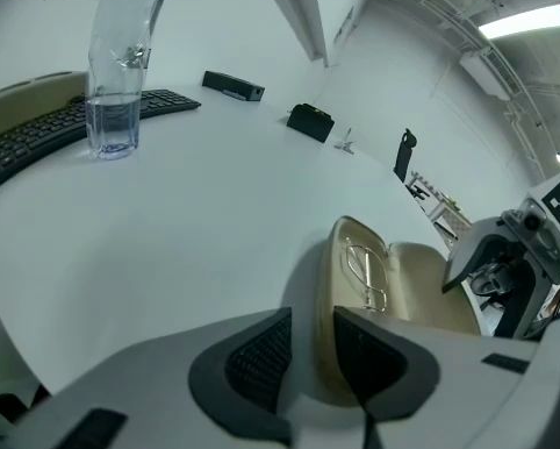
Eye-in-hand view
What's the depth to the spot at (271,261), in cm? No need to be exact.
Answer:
14cm
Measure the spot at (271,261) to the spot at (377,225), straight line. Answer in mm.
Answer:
203mm
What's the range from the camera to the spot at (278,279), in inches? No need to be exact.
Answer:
5in
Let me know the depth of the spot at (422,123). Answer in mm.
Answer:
2166mm
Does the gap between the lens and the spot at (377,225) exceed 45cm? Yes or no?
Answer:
no
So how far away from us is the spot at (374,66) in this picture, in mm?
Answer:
1953mm
